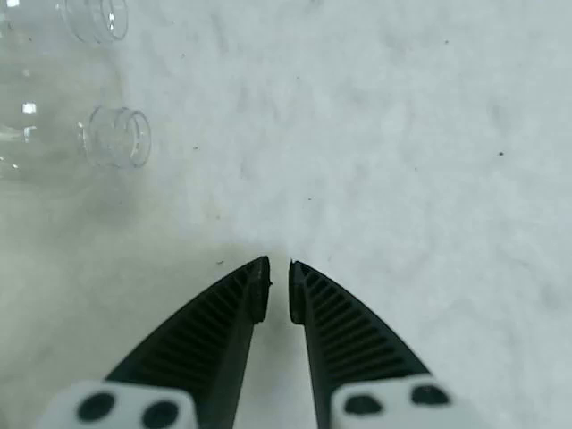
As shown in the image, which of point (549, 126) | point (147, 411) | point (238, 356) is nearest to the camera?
point (147, 411)

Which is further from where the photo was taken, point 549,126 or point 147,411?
point 549,126

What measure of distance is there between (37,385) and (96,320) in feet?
0.109

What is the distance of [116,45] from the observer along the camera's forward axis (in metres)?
0.161

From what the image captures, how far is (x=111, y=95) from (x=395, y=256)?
129mm

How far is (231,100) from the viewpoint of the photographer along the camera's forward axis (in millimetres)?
160

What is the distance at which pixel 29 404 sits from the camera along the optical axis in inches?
6.06

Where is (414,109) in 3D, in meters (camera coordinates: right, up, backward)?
(0.046, 0.041, -0.156)

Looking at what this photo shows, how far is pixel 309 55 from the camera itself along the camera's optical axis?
159 mm

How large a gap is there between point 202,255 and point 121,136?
0.057m

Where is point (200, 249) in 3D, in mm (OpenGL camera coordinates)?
(-36, -14, -157)

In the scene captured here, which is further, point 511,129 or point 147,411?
point 511,129

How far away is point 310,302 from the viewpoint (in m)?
0.115

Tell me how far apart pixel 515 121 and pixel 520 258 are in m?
0.051

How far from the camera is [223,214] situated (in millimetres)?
158

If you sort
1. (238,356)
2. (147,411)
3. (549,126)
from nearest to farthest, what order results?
1. (147,411)
2. (238,356)
3. (549,126)

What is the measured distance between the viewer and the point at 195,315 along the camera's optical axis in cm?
10.5

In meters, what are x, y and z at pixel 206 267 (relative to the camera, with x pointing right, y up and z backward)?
(-0.034, -0.021, -0.156)

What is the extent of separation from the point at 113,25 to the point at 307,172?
0.316ft

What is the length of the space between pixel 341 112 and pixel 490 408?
122mm

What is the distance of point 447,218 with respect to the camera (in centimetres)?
15.2

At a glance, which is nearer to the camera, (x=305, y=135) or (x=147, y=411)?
(x=147, y=411)

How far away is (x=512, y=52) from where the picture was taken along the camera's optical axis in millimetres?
151
